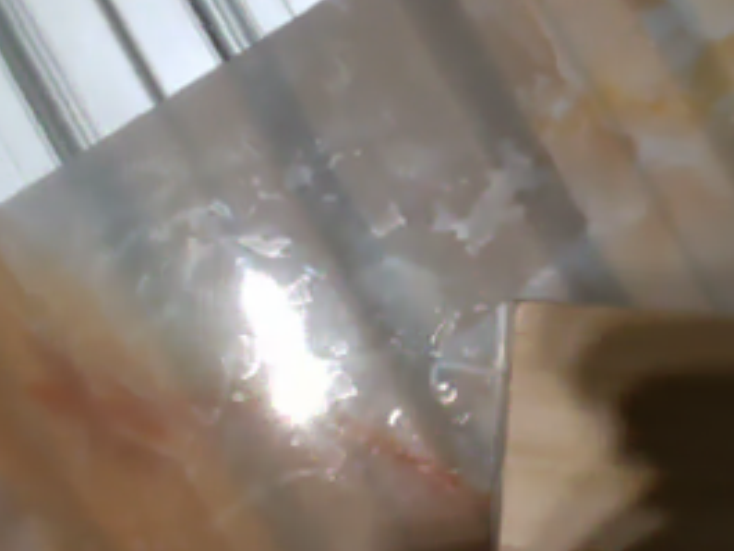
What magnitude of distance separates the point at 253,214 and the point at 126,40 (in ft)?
0.172

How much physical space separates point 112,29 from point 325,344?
9.2 cm

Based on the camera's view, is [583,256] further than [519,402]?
Yes

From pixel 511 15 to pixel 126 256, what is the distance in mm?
108

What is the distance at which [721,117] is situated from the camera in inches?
11.51

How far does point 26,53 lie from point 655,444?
0.577 feet

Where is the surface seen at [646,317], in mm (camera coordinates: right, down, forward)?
(53, 8, 234)

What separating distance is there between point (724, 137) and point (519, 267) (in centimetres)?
5.7

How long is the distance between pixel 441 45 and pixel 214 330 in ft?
0.284

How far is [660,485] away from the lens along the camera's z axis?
23.2cm

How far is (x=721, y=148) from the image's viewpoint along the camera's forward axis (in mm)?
292

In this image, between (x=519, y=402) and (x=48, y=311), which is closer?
(x=519, y=402)

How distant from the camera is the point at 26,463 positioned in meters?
0.299

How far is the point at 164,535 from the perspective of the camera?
0.296 m

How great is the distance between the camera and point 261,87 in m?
0.300

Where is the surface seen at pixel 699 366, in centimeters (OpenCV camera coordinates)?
(6.2, 1.7, 23.3)

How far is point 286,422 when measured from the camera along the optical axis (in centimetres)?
29.5

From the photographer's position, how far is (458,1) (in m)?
0.298

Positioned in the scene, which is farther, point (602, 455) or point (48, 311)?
point (48, 311)

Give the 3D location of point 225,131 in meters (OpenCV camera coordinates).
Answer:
(-0.034, -0.034, 0.300)

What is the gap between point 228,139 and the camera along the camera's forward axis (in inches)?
11.81
